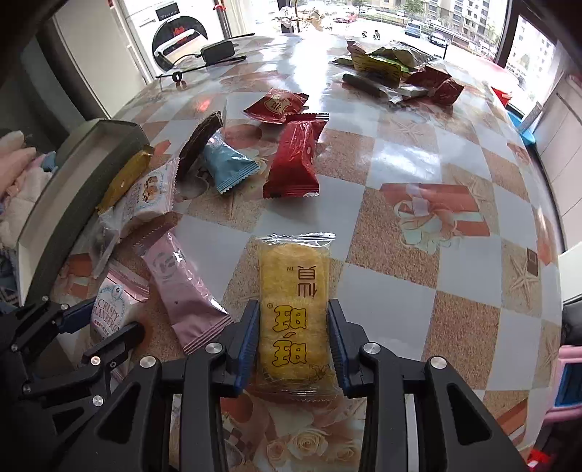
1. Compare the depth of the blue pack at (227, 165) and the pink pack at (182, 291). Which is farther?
blue pack
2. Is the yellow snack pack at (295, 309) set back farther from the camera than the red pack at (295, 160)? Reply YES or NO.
NO
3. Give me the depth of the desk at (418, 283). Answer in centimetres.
12.9
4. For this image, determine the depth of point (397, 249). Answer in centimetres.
13.9
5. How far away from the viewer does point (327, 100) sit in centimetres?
21.4
